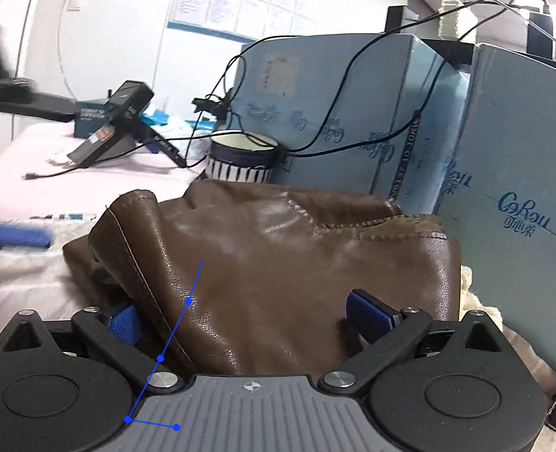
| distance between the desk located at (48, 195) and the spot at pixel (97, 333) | 15 inches |
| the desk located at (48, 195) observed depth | 13 inches |
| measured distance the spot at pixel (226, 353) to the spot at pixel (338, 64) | 15 inches |
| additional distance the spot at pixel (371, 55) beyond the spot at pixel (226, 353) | 8 inches |
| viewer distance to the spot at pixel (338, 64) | 14 inches |
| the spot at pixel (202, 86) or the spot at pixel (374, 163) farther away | the spot at pixel (202, 86) |
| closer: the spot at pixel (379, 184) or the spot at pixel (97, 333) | the spot at pixel (97, 333) |
